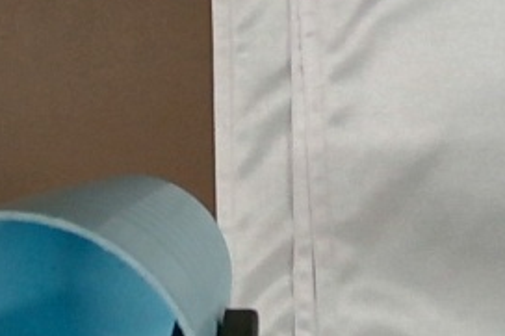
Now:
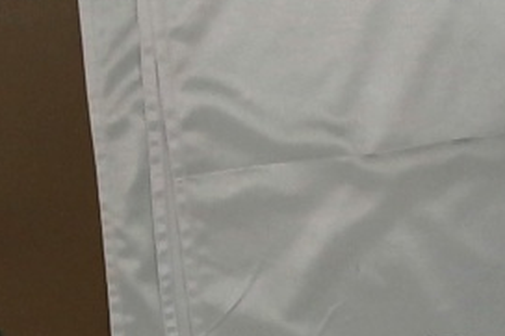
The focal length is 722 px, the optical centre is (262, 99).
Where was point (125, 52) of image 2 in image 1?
[273, 250]
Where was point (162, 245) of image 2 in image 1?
out of view
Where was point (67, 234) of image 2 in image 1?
out of view
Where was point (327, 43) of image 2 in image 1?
out of view
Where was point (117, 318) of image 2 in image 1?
out of view
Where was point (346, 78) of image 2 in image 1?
out of view
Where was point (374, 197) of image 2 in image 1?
out of view
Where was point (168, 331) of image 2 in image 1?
out of view
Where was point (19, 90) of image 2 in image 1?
hidden
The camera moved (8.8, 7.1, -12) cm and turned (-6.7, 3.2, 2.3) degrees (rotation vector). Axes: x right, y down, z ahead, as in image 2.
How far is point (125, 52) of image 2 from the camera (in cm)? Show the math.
In image 1: (273, 250)
Lens distortion: small
Without the rotation = (273, 250) rotated by (6.7, -3.2, -2.3) degrees = (237, 164)
Disparity in x = 237 - 125 = 112 px
Pixels from centre = 237 - 262 = -25 px
Depth = (focal length * move right - pixels from centre * move ahead) / disparity = (722 * 8.8 - (-25) * (-12)) / 112 = (6353.6 - 300) / 112 = 6053.6 / 112 = 54.1 cm
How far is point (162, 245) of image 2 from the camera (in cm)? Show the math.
In image 1: out of view, so can't triangulate
Depth by eye ≈ 55.3 cm
